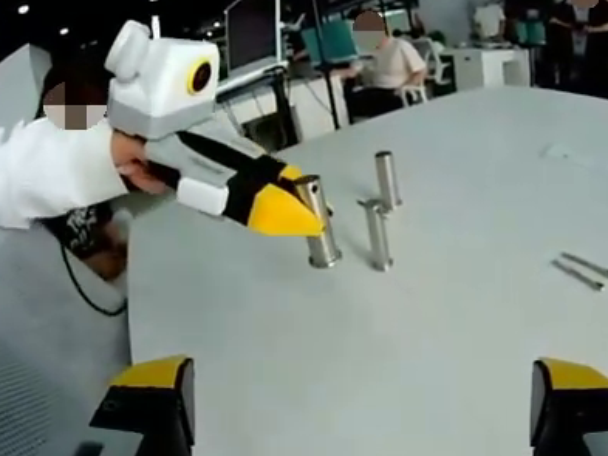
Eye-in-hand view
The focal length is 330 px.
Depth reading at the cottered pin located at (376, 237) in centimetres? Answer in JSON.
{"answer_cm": 25.9}

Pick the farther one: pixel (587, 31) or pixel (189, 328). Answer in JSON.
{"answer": "pixel (587, 31)"}

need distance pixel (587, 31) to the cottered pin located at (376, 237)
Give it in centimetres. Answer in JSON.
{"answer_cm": 410.1}

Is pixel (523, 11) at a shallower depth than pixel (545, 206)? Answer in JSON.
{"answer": false}

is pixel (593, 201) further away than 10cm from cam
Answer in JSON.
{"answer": true}

